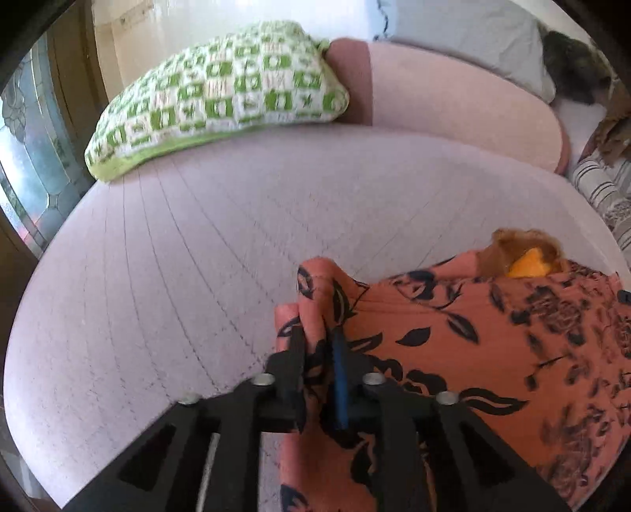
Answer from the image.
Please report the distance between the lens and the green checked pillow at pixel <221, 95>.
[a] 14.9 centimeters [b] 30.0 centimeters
b
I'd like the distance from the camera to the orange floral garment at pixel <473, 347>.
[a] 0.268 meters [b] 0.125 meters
b
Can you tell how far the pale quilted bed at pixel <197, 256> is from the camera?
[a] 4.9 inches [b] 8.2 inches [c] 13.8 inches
b
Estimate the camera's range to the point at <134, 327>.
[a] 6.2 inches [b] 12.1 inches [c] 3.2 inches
a
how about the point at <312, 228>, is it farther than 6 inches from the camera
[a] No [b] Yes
b
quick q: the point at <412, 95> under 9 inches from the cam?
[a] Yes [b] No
b
